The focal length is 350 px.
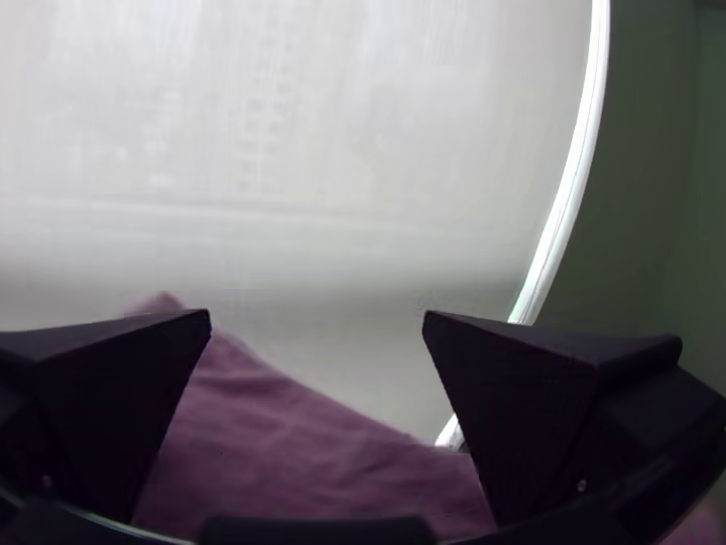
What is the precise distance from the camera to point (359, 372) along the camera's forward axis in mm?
460

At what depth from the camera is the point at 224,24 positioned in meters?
0.206

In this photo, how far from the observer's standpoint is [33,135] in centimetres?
17.0

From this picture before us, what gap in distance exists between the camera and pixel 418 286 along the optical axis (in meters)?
0.431

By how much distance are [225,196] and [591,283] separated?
638 mm

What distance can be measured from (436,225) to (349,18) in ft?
0.799

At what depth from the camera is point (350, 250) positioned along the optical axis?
1.184 feet

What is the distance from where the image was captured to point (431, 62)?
297 mm

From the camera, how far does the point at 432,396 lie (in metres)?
0.579

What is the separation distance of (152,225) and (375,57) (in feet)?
0.831

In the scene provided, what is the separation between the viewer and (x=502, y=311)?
0.548 metres

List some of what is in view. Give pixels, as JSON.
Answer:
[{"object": "mauve cloth", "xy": [288, 455]}]

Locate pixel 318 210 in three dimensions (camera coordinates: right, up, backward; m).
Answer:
(-0.042, 0.059, -0.323)

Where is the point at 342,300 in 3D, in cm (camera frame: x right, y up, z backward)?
(-2.3, -3.1, -38.7)

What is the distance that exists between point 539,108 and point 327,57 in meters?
0.307

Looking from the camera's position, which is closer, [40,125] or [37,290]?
[40,125]
